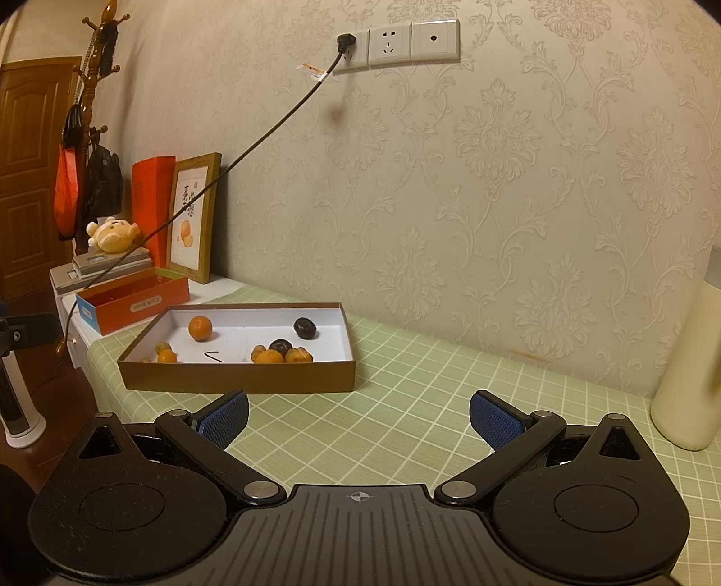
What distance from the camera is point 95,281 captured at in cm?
77.1

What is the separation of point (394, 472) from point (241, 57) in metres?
0.980

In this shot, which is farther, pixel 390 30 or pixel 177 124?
pixel 177 124

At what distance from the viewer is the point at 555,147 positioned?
0.403m

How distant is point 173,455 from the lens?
7.4cm

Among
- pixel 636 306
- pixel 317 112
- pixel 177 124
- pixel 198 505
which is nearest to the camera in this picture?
pixel 198 505

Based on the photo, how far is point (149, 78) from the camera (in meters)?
0.963

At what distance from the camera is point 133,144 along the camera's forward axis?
3.705 ft

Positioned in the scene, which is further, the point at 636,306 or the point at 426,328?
the point at 426,328

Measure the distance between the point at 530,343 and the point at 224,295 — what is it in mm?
664

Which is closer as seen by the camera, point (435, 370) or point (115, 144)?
point (435, 370)

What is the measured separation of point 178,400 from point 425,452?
1.019ft

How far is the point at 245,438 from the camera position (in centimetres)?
33.6

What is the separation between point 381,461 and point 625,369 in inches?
17.20

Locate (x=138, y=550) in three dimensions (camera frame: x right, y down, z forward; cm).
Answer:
(-3.4, 3.7, 3.5)

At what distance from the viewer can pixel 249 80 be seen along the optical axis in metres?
0.677

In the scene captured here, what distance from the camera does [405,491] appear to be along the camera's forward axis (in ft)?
0.191

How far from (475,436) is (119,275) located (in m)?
1.048

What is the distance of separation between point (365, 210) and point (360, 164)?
0.296ft

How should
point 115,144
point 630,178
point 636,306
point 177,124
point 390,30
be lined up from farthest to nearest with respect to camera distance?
1. point 115,144
2. point 177,124
3. point 390,30
4. point 636,306
5. point 630,178

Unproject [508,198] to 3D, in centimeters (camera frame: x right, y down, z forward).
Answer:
(23.9, -18.1, 47.3)

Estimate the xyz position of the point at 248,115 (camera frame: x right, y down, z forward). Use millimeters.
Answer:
(-268, -495, 709)

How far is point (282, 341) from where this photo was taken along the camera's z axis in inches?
19.45
